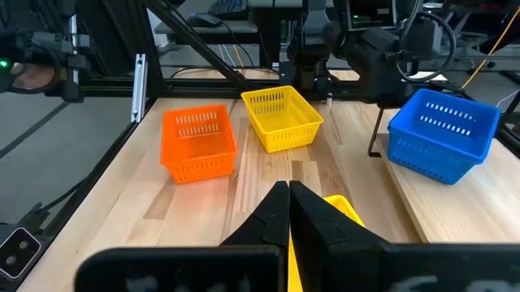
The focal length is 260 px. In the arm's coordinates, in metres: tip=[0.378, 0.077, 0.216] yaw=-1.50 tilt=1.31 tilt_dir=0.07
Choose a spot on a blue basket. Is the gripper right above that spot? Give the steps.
Blue basket: pixel (443, 129)
Where the gripper would land: below the image
Gap right in the image ≈ 0.288 m
Gap up in the image ≈ 0.295 m
Image right, in the arm's axes = (cos(yaw), sin(yaw)) = (cos(-1.50), sin(-1.50)) = (0.071, -0.997)
Image up, in the arm's axes = (-sin(yaw), cos(yaw)) = (0.997, 0.071)
Move = gap right × image right + gap up × image up = 0.288 × (0.071, -0.997) + 0.295 × (0.997, 0.071) = (0.315, -0.266) m
Target = tip + move = (0.378, 0.077) + (0.315, -0.266) = (0.693, -0.189) m
Length of the move = √(0.315² + (-0.266)²) = 0.412 m
Lined up (within 0.02 m)? 0.412 ≥ 0.02, so no
